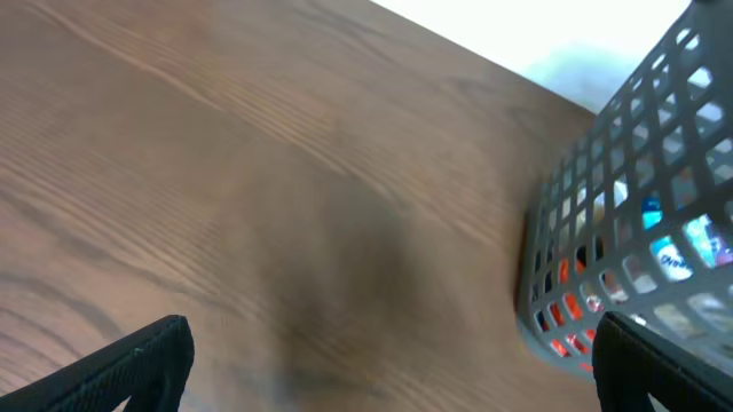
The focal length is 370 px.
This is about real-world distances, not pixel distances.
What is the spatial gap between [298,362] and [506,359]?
19.4 cm

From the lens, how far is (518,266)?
41.0 centimetres

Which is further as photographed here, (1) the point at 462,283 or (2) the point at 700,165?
(1) the point at 462,283

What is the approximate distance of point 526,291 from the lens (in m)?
0.36

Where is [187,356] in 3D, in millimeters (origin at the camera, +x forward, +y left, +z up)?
(97, 48, -39)

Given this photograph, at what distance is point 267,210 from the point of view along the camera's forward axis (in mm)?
372

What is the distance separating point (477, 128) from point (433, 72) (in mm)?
117

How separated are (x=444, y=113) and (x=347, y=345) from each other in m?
0.34

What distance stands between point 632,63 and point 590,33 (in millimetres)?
78

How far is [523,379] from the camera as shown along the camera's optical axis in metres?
0.34

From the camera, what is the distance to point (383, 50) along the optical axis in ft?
1.83

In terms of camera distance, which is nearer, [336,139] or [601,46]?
[336,139]

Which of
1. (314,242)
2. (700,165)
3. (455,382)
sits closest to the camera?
(700,165)

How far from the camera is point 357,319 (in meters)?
0.34

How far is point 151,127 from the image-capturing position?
0.39 m

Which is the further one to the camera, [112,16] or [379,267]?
[112,16]

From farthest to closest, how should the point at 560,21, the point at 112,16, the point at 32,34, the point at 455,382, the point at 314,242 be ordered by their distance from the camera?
the point at 560,21
the point at 112,16
the point at 32,34
the point at 314,242
the point at 455,382

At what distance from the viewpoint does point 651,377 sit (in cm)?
7.3

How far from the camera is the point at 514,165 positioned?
495 mm

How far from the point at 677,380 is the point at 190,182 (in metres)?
0.38

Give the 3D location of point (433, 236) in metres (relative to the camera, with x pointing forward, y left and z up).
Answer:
(0.403, -0.070, -0.032)

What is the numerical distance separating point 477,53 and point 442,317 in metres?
0.46

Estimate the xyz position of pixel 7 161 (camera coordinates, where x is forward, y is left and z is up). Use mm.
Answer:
(332, 326, 40)
